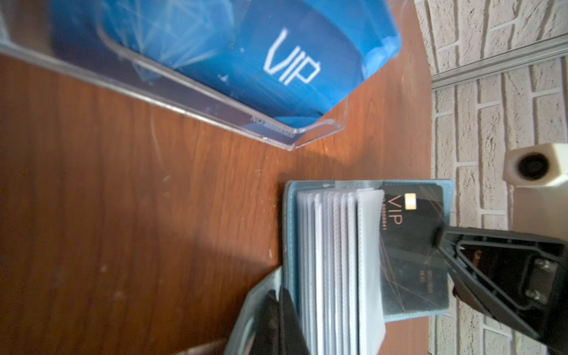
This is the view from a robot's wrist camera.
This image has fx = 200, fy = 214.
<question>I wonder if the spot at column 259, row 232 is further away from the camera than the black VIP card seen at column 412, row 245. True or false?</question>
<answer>False</answer>
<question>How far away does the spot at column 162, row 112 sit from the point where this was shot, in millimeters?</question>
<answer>About 65 millimeters</answer>
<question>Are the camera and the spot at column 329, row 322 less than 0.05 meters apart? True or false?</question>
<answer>False</answer>
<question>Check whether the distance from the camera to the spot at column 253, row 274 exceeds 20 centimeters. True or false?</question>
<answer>False</answer>
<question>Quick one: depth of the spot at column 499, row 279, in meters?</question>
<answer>About 0.150 meters</answer>
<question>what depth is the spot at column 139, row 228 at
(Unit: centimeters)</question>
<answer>About 6.0 centimeters</answer>
